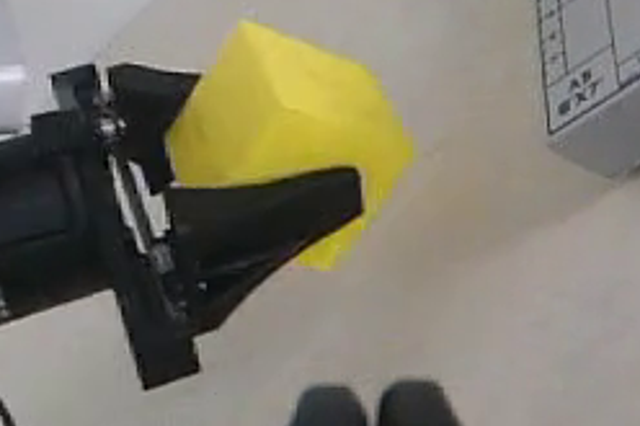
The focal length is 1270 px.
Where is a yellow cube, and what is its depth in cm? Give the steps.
Pixel: (282, 109)
Edges: (201, 79), (386, 198)
Span in the image = sqrt((386 - 201)^2 + (198 - 79)^2) = 220 px
Actual span: about 7.9 cm
Distance = focal length * actual span / span in the image = 1270 * 7.9 / 220 = 45.6 cm
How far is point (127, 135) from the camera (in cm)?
45.3
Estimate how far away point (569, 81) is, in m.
0.418
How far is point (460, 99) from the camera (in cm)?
53.7
